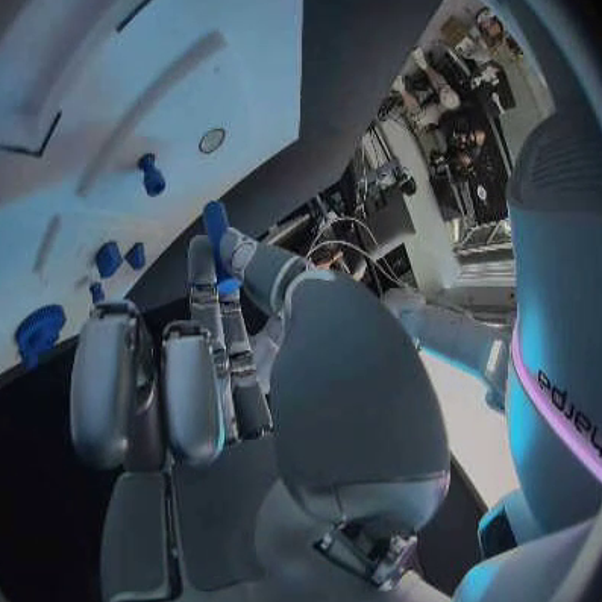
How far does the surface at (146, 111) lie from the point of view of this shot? 3 inches.
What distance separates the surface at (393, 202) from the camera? 54 inches.
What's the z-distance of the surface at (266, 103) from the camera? 5 inches.
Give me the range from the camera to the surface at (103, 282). 6 inches.
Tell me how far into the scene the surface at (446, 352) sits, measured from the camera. 14 inches.
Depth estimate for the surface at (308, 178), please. 16 inches.
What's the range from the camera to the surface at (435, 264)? 114 inches.
